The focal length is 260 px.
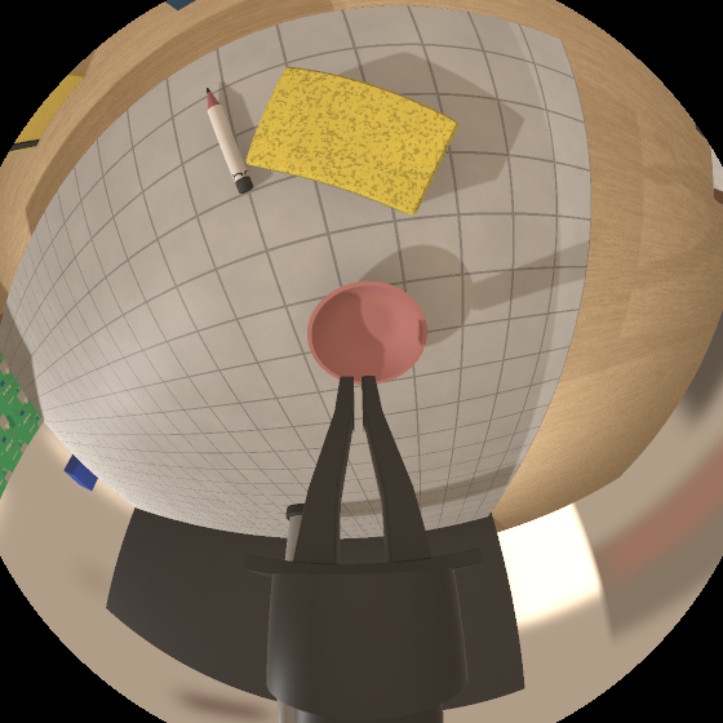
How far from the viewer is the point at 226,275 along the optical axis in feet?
0.533

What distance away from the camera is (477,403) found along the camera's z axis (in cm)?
24.6

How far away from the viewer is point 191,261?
153 mm

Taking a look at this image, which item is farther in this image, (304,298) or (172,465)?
(172,465)

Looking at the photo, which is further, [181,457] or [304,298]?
[181,457]

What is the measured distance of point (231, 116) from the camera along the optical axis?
0.308ft

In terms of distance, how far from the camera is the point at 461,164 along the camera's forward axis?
0.120 meters

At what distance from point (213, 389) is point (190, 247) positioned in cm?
14.1

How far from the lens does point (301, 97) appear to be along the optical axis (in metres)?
0.070

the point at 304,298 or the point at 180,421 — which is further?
the point at 180,421

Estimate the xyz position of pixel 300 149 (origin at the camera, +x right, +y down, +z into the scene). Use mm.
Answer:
(-28, -99, 87)

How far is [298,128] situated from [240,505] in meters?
0.564

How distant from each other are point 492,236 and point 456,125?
0.087 meters

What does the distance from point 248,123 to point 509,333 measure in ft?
0.837

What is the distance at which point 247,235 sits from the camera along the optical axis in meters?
0.147

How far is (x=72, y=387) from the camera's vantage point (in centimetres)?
23.3

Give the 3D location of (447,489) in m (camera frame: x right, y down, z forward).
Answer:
(0.142, 0.213, 0.371)
